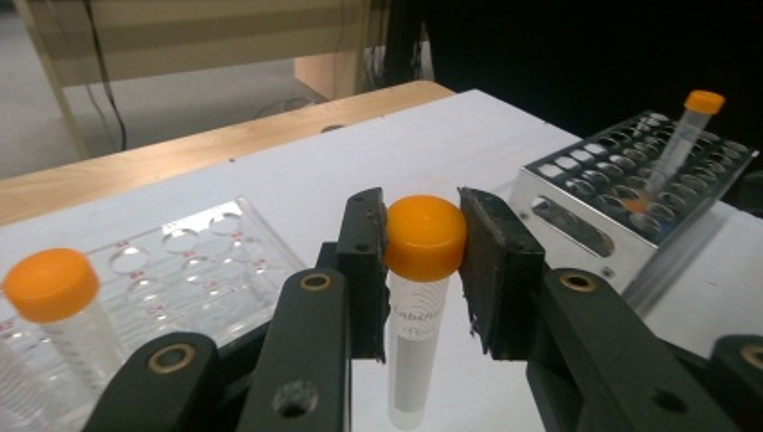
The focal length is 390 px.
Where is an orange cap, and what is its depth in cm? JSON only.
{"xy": [51, 281], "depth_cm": 11.4}
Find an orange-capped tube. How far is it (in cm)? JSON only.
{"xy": [425, 220], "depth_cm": 9.8}
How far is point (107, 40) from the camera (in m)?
1.183
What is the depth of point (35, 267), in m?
0.116
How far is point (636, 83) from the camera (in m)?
0.898
